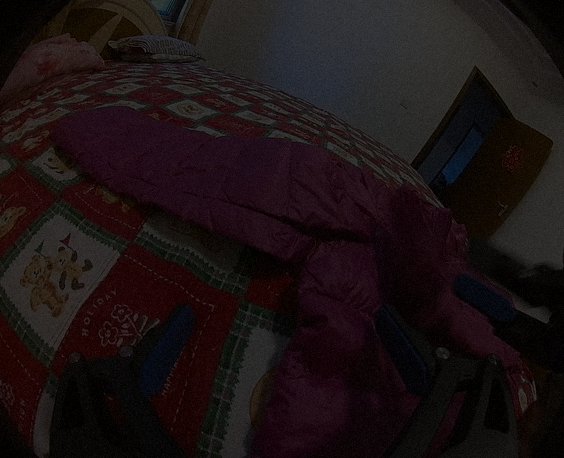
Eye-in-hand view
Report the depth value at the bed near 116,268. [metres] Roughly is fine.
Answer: It's 0.10 metres away.
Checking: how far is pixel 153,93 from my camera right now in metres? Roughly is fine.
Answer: That's 0.29 metres.
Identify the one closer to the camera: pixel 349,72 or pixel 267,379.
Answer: I'd say pixel 267,379.
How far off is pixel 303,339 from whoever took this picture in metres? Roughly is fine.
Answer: Around 0.10 metres.
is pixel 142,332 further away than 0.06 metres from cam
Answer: Yes
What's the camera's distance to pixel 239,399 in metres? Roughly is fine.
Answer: Its depth is about 0.08 metres.
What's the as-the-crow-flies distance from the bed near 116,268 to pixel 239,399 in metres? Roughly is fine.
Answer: Roughly 0.09 metres in a straight line.
